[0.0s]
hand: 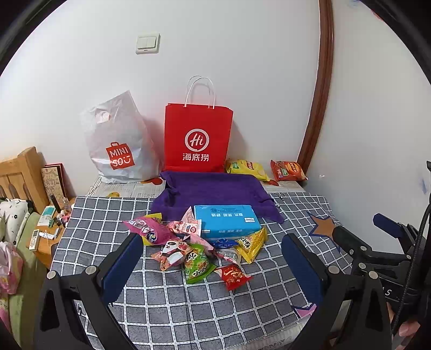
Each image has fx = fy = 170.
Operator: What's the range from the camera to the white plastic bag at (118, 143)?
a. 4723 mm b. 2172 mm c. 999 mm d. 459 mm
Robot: d.
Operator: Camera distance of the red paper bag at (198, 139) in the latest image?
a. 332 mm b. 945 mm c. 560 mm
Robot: c.
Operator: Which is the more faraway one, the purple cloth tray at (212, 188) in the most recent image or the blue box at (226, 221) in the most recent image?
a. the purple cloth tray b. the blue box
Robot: a.
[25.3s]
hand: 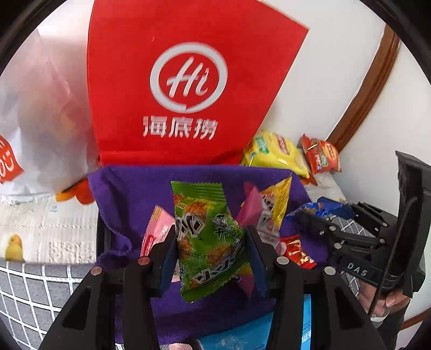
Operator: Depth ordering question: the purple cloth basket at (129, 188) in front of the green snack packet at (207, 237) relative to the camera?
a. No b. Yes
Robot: a.
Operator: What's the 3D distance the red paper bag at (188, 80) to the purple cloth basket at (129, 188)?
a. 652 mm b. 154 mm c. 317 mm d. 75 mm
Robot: b.
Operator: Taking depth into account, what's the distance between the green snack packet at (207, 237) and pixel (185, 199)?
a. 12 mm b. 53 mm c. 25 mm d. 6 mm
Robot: c.
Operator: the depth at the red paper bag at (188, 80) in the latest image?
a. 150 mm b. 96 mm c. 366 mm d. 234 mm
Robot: a.
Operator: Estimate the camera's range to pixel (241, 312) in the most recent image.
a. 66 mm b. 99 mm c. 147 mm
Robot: c.
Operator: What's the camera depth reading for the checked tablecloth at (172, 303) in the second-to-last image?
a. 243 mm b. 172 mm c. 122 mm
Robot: a.
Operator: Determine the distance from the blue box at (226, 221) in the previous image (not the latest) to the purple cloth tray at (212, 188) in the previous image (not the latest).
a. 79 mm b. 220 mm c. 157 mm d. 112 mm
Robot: b.
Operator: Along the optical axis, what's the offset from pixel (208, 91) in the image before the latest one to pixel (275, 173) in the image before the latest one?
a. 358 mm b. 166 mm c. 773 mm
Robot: b.
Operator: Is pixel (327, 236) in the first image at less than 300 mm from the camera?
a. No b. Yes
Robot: a.
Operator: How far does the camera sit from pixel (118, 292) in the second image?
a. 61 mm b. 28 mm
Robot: a.
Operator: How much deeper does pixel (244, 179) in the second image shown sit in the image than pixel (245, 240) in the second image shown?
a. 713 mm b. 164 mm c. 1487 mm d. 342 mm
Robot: b.
